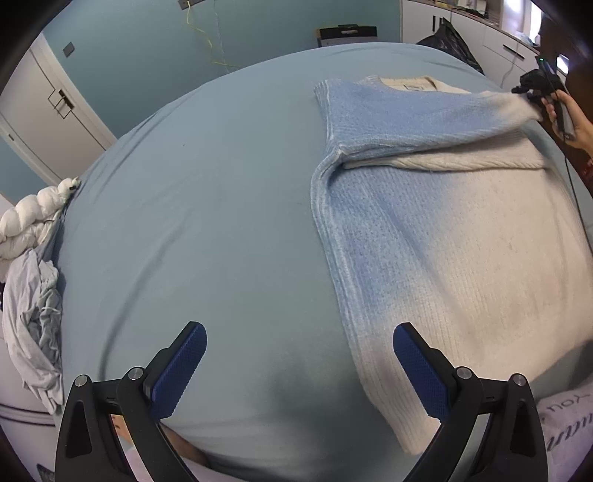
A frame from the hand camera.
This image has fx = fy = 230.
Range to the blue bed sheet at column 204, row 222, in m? 0.318 metres
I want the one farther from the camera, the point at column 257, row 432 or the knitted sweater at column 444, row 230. The knitted sweater at column 444, row 230
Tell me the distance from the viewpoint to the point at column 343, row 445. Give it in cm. 18.1 centimetres
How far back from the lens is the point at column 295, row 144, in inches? 13.7 inches
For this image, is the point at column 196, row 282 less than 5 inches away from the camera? No
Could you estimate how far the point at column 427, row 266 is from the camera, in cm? 23.1 centimetres
